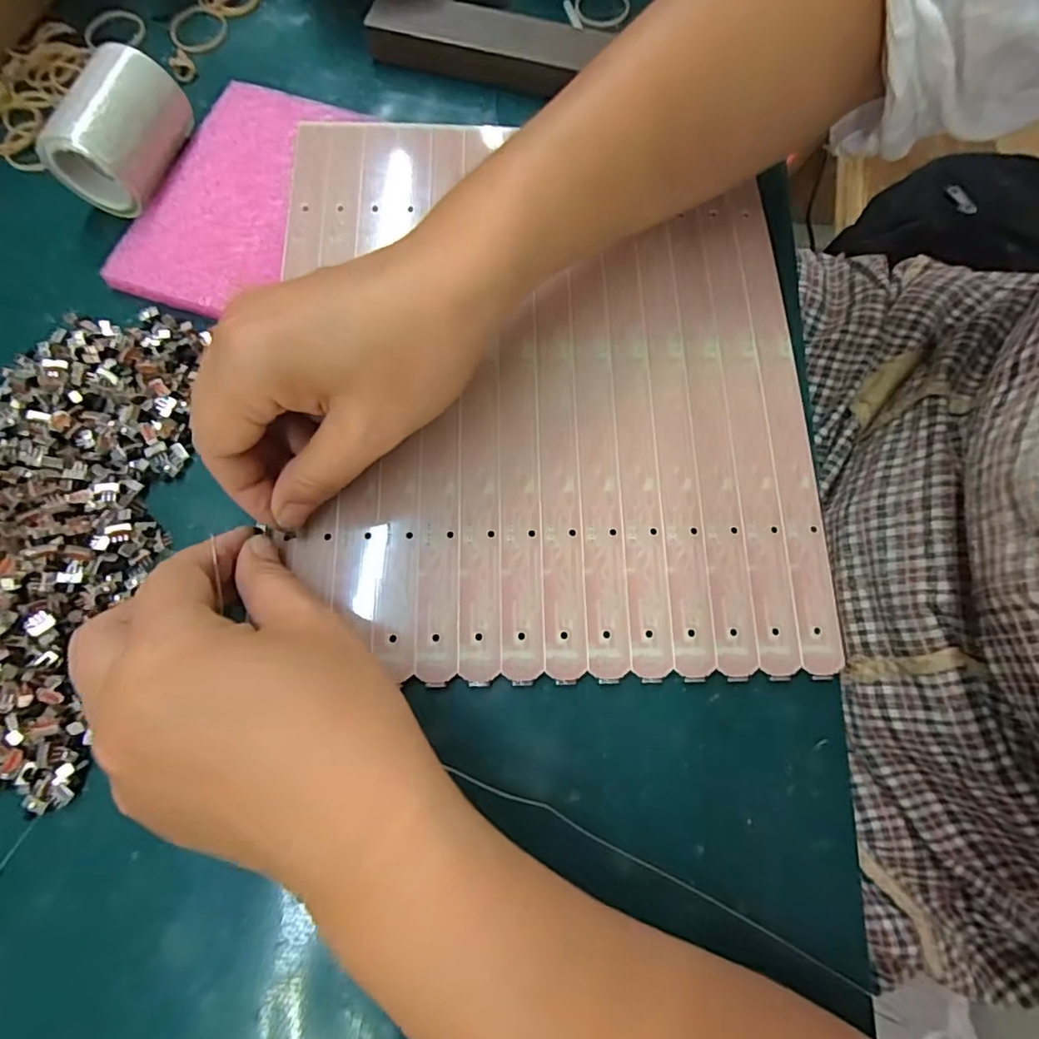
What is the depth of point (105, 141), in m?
0.258
